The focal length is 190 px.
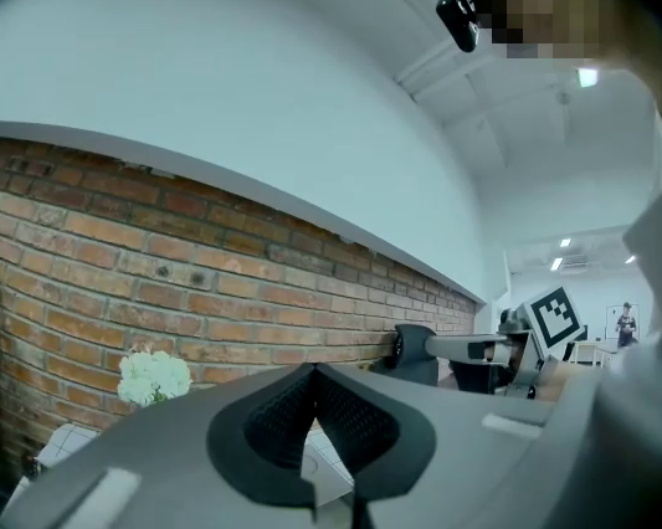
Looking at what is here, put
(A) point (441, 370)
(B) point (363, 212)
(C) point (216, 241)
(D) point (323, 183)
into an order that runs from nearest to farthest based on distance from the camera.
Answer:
(C) point (216, 241)
(D) point (323, 183)
(B) point (363, 212)
(A) point (441, 370)

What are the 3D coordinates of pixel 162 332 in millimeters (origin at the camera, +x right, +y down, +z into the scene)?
(-382, 154, 315)

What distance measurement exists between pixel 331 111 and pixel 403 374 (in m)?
1.01

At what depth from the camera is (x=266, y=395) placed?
6.5 cm

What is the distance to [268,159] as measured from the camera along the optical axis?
0.38m

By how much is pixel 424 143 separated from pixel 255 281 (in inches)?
50.55

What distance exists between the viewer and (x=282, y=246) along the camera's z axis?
0.53m

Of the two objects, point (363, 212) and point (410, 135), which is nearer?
point (363, 212)

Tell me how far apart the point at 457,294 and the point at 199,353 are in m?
1.75

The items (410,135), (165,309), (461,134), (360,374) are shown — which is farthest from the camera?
(461,134)

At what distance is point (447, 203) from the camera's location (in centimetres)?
111.1

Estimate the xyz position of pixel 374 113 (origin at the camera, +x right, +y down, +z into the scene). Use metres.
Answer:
(0.206, -0.675, 0.711)

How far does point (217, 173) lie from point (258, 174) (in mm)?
89

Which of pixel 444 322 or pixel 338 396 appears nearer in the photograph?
pixel 338 396

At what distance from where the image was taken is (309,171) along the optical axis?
45.1 cm

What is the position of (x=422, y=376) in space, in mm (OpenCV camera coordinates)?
(430, 509, 744)

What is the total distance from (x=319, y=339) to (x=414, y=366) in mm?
474

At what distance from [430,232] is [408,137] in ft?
1.77

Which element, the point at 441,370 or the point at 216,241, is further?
the point at 441,370

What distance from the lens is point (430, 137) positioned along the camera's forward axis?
1.17m

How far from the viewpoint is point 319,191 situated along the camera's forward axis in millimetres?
462

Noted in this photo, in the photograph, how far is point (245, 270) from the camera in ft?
1.50

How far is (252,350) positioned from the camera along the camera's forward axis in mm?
441
